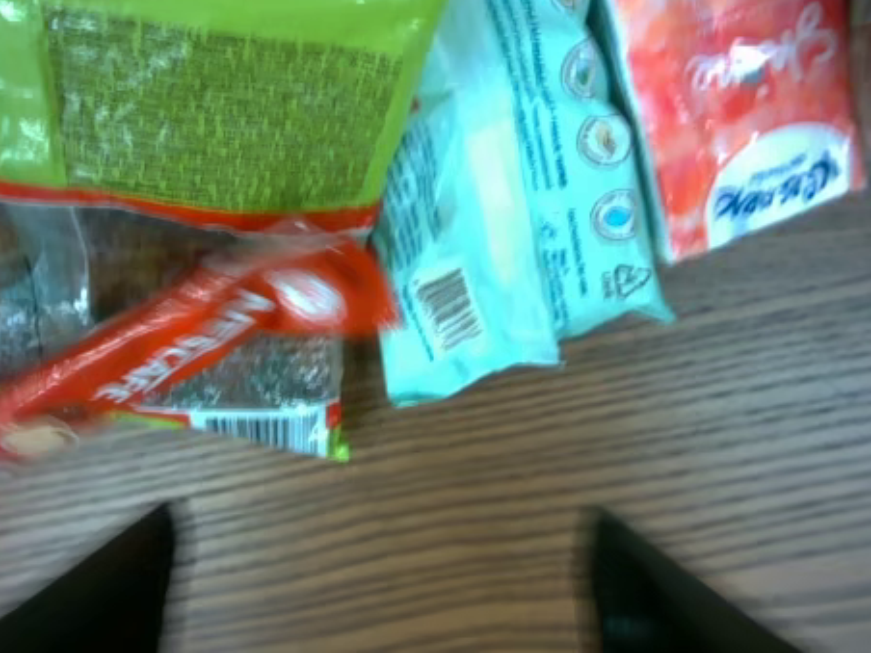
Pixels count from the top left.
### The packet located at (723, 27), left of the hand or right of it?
Right.

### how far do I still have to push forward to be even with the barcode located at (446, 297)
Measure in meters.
0.084 m.

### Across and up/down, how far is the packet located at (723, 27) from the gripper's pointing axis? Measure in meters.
0.072 m right, 0.070 m up.

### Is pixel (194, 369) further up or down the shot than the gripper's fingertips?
Up.

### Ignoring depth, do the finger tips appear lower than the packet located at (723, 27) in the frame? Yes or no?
Yes.

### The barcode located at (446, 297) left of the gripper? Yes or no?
No.

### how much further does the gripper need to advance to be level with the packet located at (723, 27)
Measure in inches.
2.8 in.

